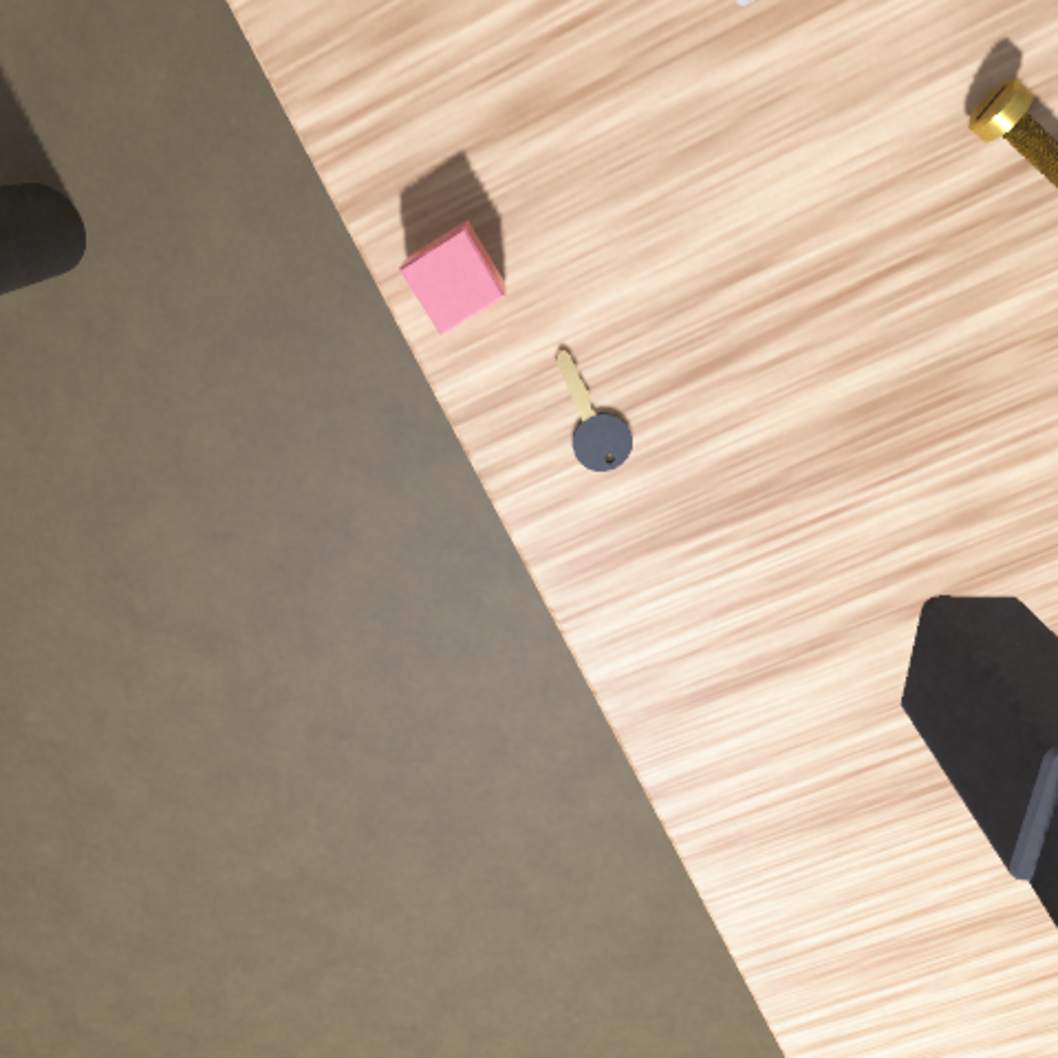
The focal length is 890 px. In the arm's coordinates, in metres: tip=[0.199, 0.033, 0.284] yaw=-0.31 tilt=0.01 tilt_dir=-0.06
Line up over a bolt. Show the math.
Bolt: pixel (1030, 139)
Going straight down, the gripper lands at: (482, 291)
Gap right in the image ≈ 0.184 m
Gap up in the image ≈ 0.047 m
Image right, in the arm's axes = (cos(yaw), sin(yaw)) = (cos(-0.31), sin(-0.31)) = (0.952, -0.305)
Image up, in the arm's axes = (-sin(yaw), cos(yaw)) = (0.305, 0.952)
Move = gap right × image right + gap up × image up = 0.184 × (0.952, -0.305) + 0.047 × (0.305, 0.952) = (0.190, -0.011) m
Target = tip + move = (0.199, 0.033) + (0.190, -0.011) = (0.389, 0.022) m
Distance to move = √(0.190² + (-0.011)²) = 0.190 m
Already lined up (within 0.02 m)? 0.190 ≥ 0.02, so no
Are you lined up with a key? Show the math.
Key: pixel (594, 426)
Going straight down, the gripper lands at: (482, 291)
Gap right in the image ≈ 0.043 m
Gap up in the image ≈ -0.056 m
Image right, in the arm's axes = (cos(yaw), sin(yaw)) = (cos(-0.31), sin(-0.31)) = (0.952, -0.305)
Image up, in the arm's axes = (-sin(yaw), cos(yaw)) = (0.305, 0.952)
Move = gap right × image right + gap up × image up = 0.043 × (0.952, -0.305) + (-0.056) × (0.305, 0.952) = (0.024, -0.066) m
Target = tip + move = (0.199, 0.033) + (0.024, -0.066) = (0.223, -0.033) m
Distance to move = √(0.024² + (-0.066)²) = 0.070 m
Lined up (within 0.02 m)? 0.070 ≥ 0.02, so no
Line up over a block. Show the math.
Block: pixel (452, 278)
Going straight down, the gripper lands at: (482, 291)
Gap right in the image ≈ -0.010 m
Gap up in the image ≈ 0.004 m
Image right, in the arm's axes = (cos(yaw), sin(yaw)) = (cos(-0.31), sin(-0.31)) = (0.952, -0.305)
Image up, in the arm's axes = (-sin(yaw), cos(yaw)) = (0.305, 0.952)
Move = gap right × image right + gap up × image up = -0.010 × (0.952, -0.305) + 0.004 × (0.305, 0.952) = (-0.008, 0.007) m
Target = tip + move = (0.199, 0.033) + (-0.008, 0.007) = (0.191, 0.040) m
Distance to move = √((-0.008)² + 0.007²) = 0.011 m
Already lined up (within 0.02 m)? 0.011 < 0.02, so yes
